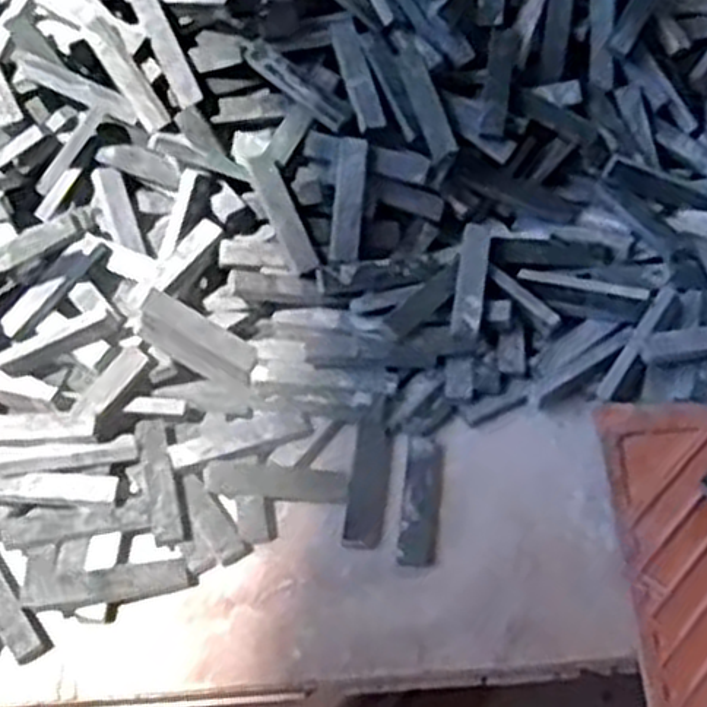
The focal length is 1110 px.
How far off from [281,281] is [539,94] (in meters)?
0.17

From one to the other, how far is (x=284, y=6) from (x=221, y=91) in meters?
0.05

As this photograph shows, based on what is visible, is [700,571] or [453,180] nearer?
[700,571]

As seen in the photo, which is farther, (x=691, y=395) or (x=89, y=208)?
(x=89, y=208)

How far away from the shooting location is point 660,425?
0.51 m

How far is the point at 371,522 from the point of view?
503 mm

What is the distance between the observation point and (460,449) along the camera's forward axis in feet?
1.71

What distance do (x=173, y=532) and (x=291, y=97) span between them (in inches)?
9.03

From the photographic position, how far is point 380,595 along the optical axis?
0.48 m

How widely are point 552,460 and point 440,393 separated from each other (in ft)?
0.20

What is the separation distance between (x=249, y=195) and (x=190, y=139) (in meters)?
0.04

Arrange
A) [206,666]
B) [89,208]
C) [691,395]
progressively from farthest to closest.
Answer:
[89,208] > [691,395] > [206,666]

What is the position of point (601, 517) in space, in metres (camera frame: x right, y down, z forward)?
(0.110, 0.073, 0.502)

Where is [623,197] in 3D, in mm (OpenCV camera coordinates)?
(140, -81, 581)

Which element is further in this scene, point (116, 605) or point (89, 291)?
point (89, 291)

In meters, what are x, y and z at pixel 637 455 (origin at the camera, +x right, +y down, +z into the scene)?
(0.128, 0.045, 0.506)

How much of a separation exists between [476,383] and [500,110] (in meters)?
0.15

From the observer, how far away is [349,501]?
0.51 meters

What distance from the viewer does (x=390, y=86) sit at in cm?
57.8

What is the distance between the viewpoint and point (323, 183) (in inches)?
22.16

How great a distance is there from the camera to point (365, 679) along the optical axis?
464 mm

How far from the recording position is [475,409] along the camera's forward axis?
0.53 m

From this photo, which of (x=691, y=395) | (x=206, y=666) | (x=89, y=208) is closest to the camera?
(x=206, y=666)
